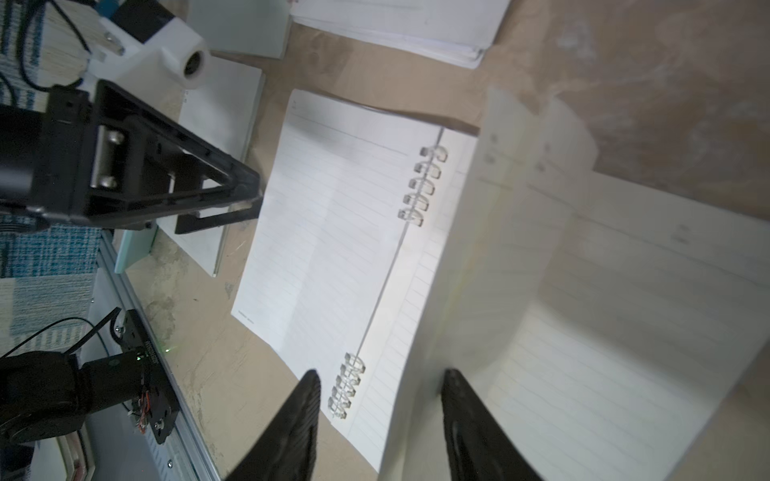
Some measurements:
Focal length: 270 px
Which vertical direction in the frame gets the notebook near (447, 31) over to the page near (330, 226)?
Answer: down
In the photo, is the notebook right or left of the page?
Answer: right
